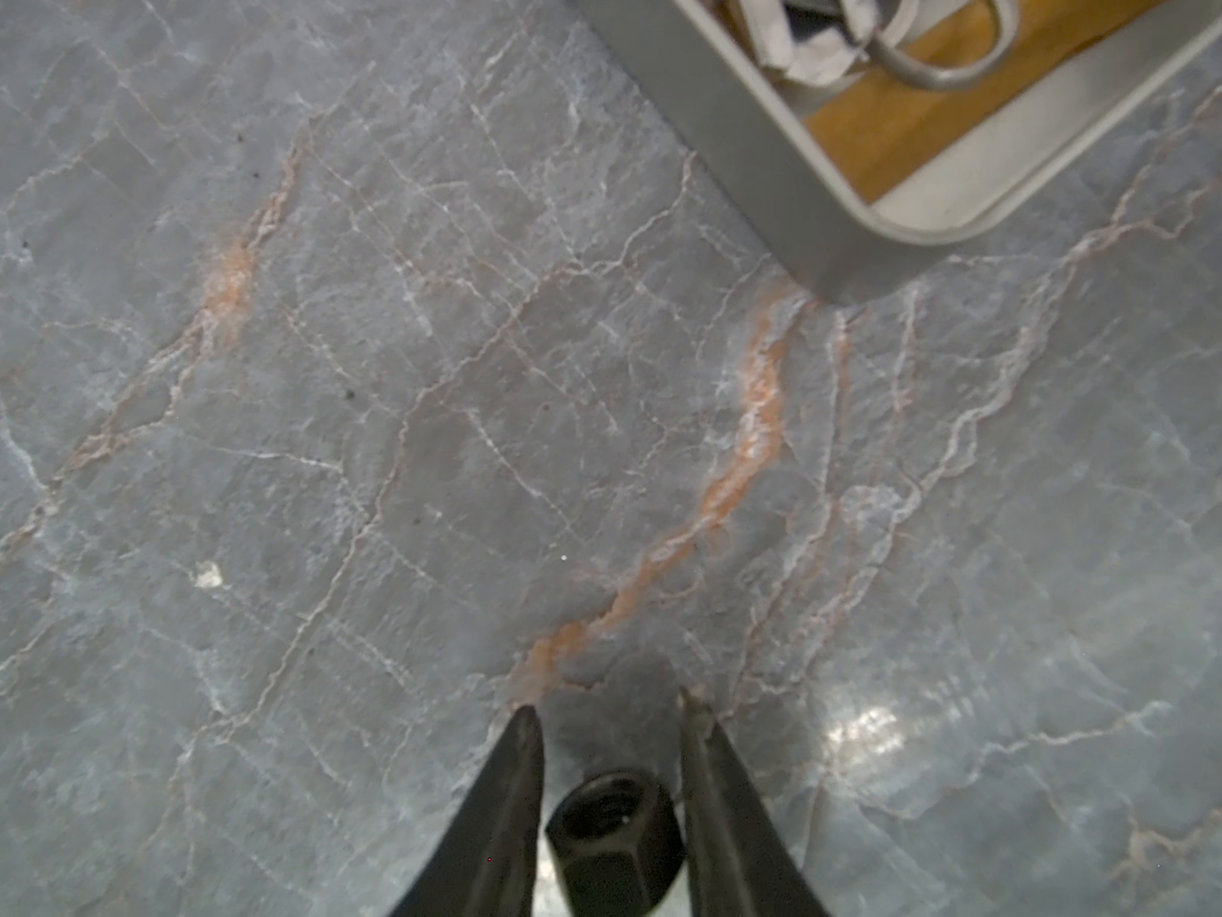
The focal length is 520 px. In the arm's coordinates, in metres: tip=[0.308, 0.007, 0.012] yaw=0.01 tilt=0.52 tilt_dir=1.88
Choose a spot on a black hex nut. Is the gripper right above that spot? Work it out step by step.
Black hex nut: pixel (615, 838)
Going straight down, the gripper lands at: (607, 722)
Offset right in the picture ≈ 0.004 m
Offset up in the picture ≈ -0.010 m
Picture right, in the arm's axes = (cos(yaw), sin(yaw)) = (cos(0.01), sin(0.01)) = (1.000, 0.010)
Picture up, in the arm's axes = (-sin(yaw), cos(yaw)) = (-0.010, 1.000)
Move = offset right × picture right + offset up × picture up = 0.004 × (1.000, 0.010) + (-0.010) × (-0.010, 1.000) = (0.004, -0.010) m
New position = tip + move = (0.308, 0.007) + (0.004, -0.010) = (0.312, -0.003) m
Length of the move = √(0.004² + (-0.010)²) = 0.011 m
Lined up (within 0.02 m)? 0.011 < 0.02, so yes
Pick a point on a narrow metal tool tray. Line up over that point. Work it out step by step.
Narrow metal tool tray: pixel (771, 158)
Going straight down, the gripper lands at: (607, 722)
Offset right in the picture ≈ 0.027 m
Offset up in the picture ≈ 0.088 m
Picture right, in the arm's axes = (cos(yaw), sin(yaw)) = (cos(0.01), sin(0.01)) = (1.000, 0.010)
Picture up, in the arm's axes = (-sin(yaw), cos(yaw)) = (-0.010, 1.000)
Move = offset right × picture right + offset up × picture up = 0.027 × (1.000, 0.010) + 0.088 × (-0.010, 1.000) = (0.026, 0.088) m
New position = tip + move = (0.308, 0.007) + (0.026, 0.088) = (0.334, 0.095) m
Length of the move = √(0.026² + 0.088²) = 0.092 m
Lined up to begin with (within 0.02 m)? 0.092 ≥ 0.02, so no
